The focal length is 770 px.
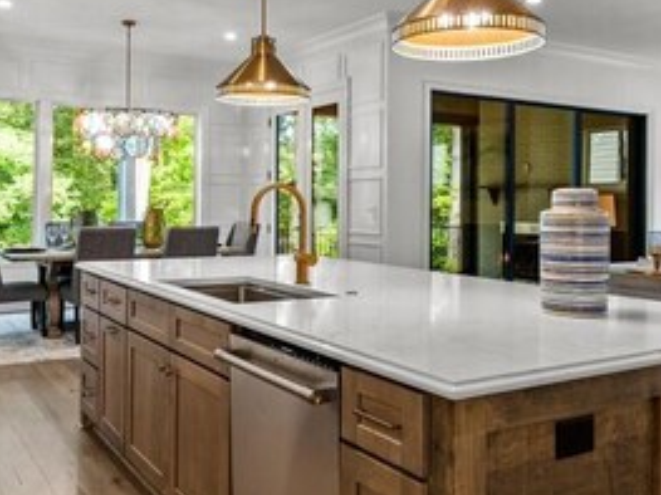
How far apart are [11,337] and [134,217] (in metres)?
2.97

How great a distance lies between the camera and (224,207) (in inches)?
364

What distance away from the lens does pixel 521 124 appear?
7908mm

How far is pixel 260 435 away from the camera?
216 cm

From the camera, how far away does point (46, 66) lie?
8.09 meters

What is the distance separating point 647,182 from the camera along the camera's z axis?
880cm

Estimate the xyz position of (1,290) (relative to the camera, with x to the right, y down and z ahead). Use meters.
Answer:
(-2.70, 0.34, 6.25)

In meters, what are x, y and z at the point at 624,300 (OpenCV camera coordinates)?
(1.00, 0.18, 2.65)

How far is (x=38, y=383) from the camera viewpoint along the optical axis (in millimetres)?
4956

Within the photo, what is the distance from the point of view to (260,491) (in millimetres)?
2190

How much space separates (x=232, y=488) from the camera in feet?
7.72

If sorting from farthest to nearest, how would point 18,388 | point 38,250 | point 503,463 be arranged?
point 38,250
point 18,388
point 503,463

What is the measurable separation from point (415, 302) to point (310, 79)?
5.79 metres

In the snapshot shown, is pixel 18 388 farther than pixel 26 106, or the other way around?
pixel 26 106

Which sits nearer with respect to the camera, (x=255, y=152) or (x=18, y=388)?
(x=18, y=388)

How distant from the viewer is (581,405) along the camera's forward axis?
1728mm

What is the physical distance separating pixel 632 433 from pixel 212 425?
125 cm

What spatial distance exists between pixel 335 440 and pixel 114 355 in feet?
6.10

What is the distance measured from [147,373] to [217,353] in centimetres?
78

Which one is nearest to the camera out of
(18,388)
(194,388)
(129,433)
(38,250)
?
(194,388)

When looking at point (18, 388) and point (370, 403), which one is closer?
point (370, 403)

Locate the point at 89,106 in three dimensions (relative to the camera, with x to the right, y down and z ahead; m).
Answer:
(-2.68, -1.56, 8.41)

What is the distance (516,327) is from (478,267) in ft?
19.3
